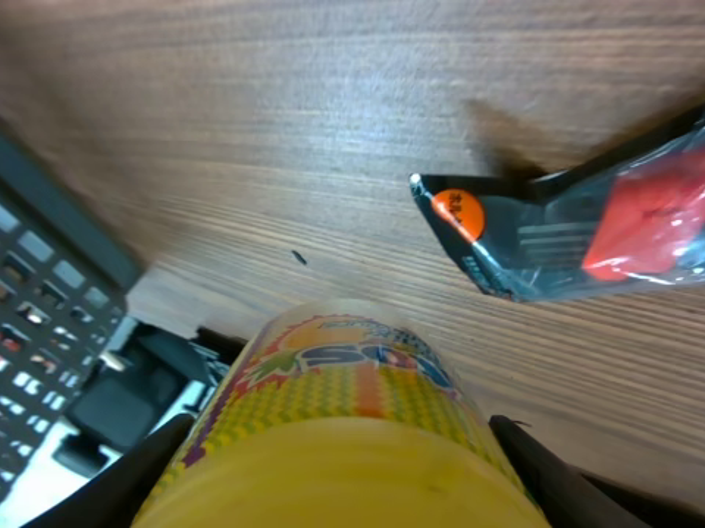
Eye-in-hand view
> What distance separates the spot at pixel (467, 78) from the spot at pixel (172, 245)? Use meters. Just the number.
0.302
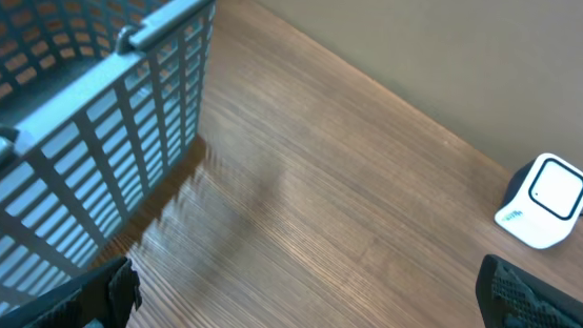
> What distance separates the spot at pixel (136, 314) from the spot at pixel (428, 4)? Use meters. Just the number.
0.594
